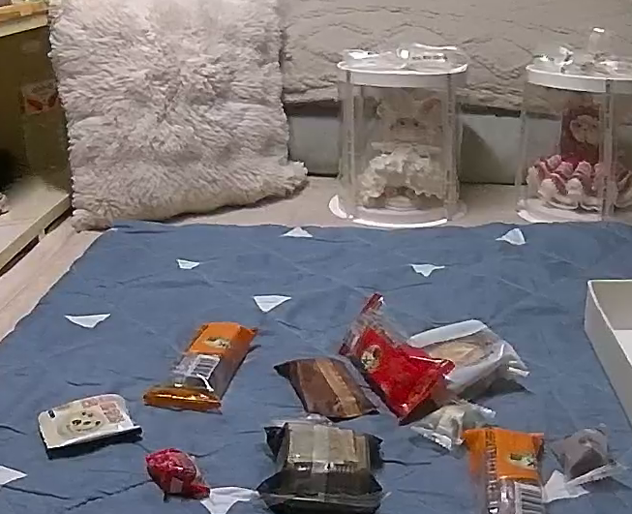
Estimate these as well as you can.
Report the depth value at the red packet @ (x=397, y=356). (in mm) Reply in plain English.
The z-distance from the camera to the red packet @ (x=397, y=356) is 573 mm.
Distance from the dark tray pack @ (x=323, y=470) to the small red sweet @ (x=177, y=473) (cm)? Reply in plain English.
As the crow flies, the small red sweet @ (x=177, y=473) to the dark tray pack @ (x=323, y=470) is 9.5 cm.
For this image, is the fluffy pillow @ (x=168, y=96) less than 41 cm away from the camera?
No
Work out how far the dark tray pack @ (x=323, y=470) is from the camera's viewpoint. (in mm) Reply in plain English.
The dark tray pack @ (x=323, y=470) is at a depth of 426 mm.
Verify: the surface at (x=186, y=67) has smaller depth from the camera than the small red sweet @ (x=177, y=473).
No
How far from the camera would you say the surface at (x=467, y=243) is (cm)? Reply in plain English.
The surface at (x=467, y=243) has a depth from the camera of 85.5 cm.
